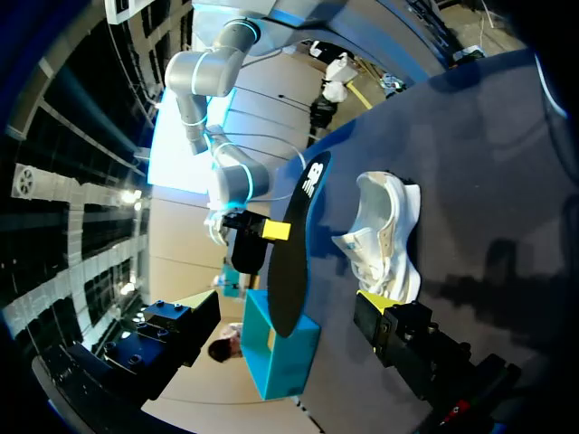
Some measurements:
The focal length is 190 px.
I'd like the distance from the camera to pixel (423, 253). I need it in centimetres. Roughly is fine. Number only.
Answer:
27
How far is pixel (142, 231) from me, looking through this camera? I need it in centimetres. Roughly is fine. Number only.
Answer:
482
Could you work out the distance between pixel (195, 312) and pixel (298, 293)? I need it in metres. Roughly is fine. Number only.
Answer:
0.15
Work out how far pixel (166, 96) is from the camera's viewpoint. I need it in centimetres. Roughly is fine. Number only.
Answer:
114
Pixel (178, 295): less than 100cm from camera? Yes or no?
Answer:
No
